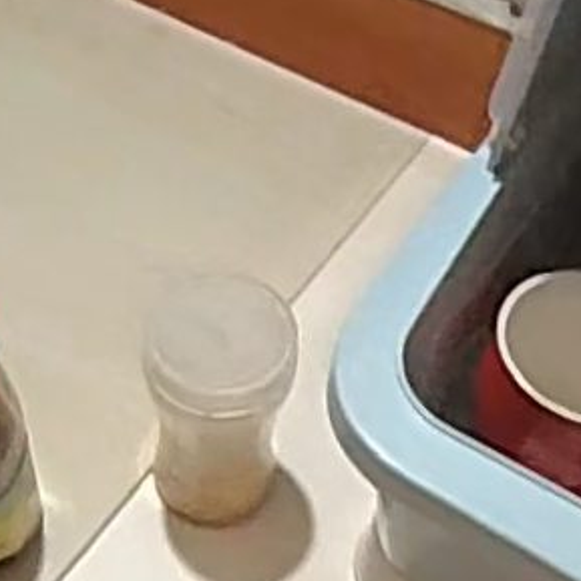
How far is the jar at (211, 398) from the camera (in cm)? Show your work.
Edge pixels: (220, 273), (220, 524)
Real span ≈ 11.2 cm
Apparent span = 524 - 273 = 251 px
Focal length ≈ 1270 px
Distance from the camera = focal length × real span / apparent span = 1270 × 11.2 / 251 = 56.7 cm
